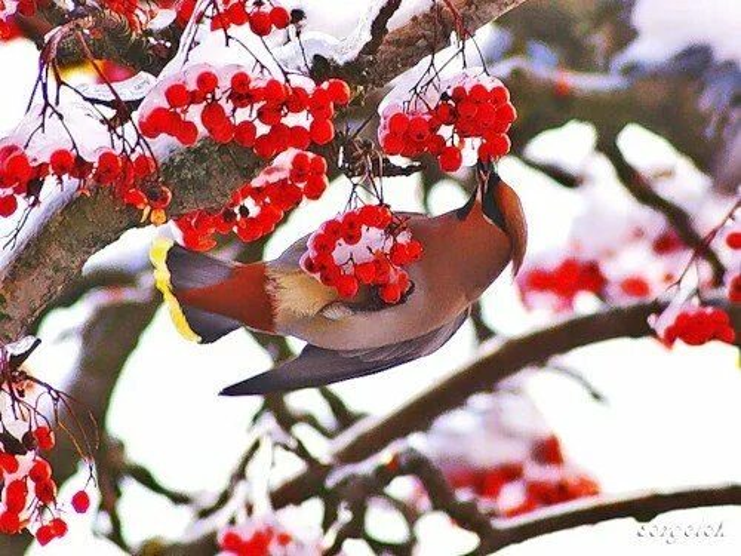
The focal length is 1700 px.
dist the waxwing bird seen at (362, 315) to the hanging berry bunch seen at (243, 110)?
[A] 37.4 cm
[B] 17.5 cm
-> B
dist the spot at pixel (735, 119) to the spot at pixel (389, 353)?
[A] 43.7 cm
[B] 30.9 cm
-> A
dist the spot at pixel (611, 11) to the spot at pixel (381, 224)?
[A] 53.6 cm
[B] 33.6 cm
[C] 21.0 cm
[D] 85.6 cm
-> A
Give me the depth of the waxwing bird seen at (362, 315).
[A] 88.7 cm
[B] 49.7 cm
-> A
